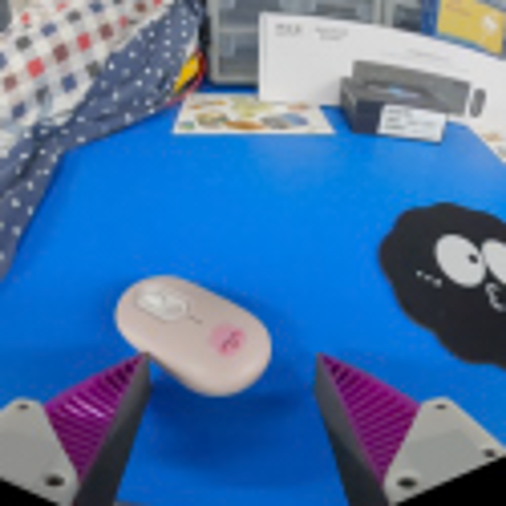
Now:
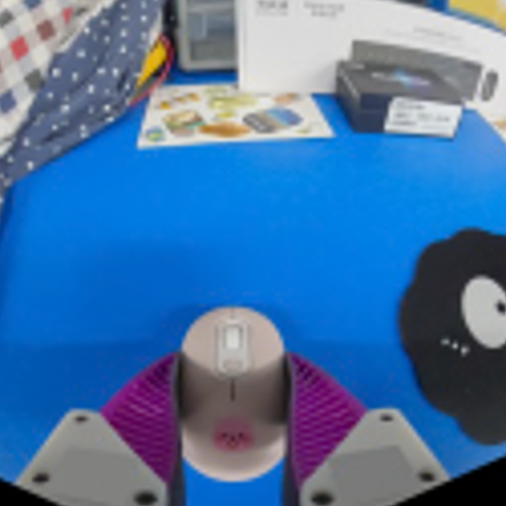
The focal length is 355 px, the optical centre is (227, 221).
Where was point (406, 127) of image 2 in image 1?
[397, 131]
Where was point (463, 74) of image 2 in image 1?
[452, 92]
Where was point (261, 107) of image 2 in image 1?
[276, 112]
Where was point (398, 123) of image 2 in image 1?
[390, 127]
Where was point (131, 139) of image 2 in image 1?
[167, 128]
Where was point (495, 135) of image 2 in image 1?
[482, 144]
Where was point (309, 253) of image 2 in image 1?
[307, 205]
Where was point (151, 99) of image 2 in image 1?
[185, 102]
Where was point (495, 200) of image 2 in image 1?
[473, 187]
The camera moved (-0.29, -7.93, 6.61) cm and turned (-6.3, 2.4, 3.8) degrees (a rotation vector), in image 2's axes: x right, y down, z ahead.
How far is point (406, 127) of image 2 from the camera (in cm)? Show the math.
Same point in image 1: (397, 131)
Lens distortion: too large to triangulate
Depth by eye: about 36.9 cm
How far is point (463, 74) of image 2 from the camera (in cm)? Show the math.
Same point in image 1: (452, 92)
Lens distortion: too large to triangulate
Depth by eye: about 40.1 cm
